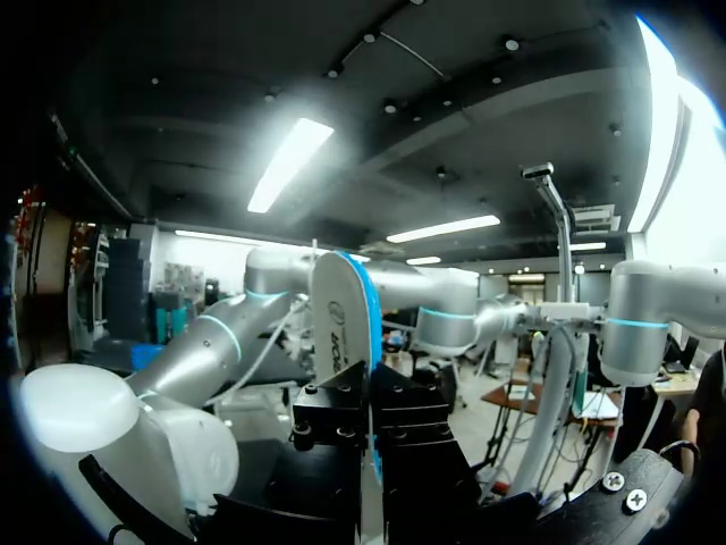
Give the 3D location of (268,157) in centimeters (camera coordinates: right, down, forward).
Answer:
(-136.9, -163.9, 272.8)

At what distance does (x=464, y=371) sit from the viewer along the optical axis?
3694 mm

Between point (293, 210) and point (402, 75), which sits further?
point (293, 210)

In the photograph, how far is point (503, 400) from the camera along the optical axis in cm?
99.9

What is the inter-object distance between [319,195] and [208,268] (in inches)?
116.95

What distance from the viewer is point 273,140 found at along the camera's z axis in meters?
2.411

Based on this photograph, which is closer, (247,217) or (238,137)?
(238,137)

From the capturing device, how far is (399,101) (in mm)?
1867

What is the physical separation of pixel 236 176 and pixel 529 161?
421.9 centimetres

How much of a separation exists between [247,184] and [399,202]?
258.9 centimetres

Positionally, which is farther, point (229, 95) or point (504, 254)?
point (504, 254)

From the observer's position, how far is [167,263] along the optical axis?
12.260ft

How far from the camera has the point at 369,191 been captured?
11.952 ft

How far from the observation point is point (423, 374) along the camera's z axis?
2.060 metres

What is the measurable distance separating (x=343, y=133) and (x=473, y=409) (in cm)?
349.8

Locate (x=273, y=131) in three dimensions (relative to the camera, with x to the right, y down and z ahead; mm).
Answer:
(-1123, -1730, 2260)

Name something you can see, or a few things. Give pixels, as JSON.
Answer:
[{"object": "insole", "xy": [338, 319]}]

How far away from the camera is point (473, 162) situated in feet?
8.650
